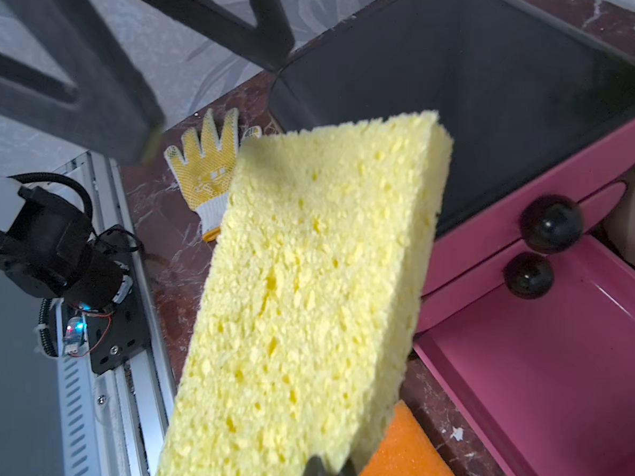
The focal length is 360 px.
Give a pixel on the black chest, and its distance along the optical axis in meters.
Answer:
(490, 84), 0.216 meters

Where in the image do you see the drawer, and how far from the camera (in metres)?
[574,387], 0.269 metres

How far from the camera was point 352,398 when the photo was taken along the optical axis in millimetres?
84

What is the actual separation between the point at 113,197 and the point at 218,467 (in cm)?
56.8

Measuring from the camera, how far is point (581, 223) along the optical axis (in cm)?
18.8

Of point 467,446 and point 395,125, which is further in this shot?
point 467,446

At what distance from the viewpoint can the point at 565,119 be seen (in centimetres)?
19.0

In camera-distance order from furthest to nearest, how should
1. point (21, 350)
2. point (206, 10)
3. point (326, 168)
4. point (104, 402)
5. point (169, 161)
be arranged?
point (169, 161), point (21, 350), point (104, 402), point (206, 10), point (326, 168)

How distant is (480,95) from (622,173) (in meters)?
0.109

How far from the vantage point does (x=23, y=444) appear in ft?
1.276

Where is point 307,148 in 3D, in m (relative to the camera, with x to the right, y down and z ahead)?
(-0.003, -0.027, 0.120)

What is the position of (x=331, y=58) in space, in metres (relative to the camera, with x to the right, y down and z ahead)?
(0.011, -0.121, 0.273)

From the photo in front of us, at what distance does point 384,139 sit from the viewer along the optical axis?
0.102m

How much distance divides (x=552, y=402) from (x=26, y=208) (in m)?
0.492

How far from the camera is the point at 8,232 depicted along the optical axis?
1.107 feet

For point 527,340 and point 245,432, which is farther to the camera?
point 527,340

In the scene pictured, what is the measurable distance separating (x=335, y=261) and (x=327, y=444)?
0.144 ft

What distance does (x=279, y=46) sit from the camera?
0.147m

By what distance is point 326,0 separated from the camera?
684 mm
